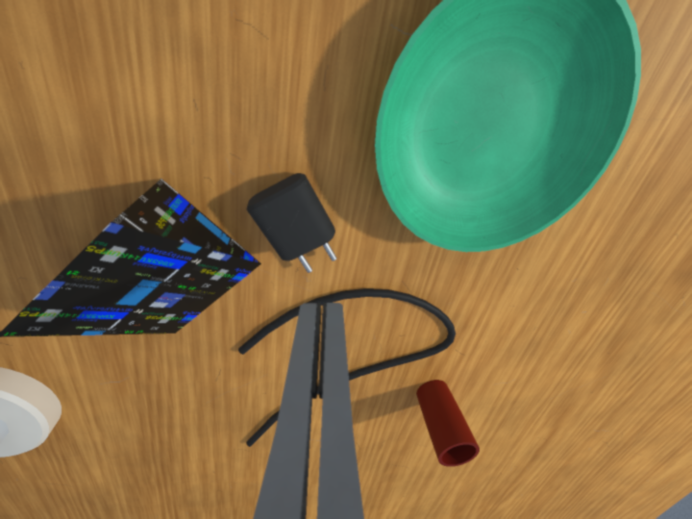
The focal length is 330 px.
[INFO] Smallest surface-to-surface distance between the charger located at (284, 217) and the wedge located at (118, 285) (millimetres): 21 mm
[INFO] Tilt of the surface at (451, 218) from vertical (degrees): 52 degrees
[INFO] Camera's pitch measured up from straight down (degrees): 32 degrees
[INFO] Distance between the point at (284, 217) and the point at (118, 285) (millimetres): 96 mm
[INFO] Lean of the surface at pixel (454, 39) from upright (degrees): 57 degrees
